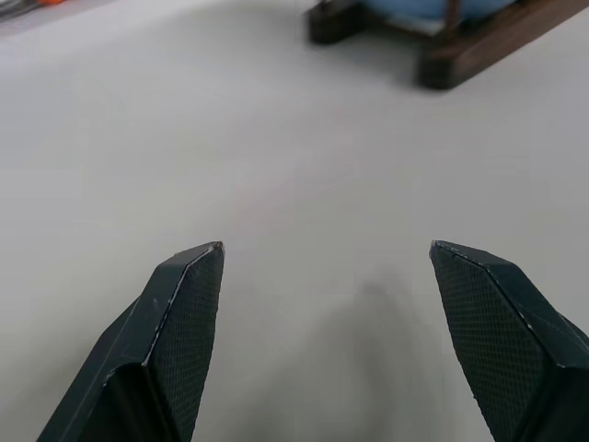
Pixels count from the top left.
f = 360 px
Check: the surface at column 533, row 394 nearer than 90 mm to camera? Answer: yes
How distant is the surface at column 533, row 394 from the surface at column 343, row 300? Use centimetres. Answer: 6.0 cm
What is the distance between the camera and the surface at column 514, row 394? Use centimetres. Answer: 6.5 cm
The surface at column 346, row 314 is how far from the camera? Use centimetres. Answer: 11.2 cm
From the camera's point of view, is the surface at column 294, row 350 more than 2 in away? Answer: yes
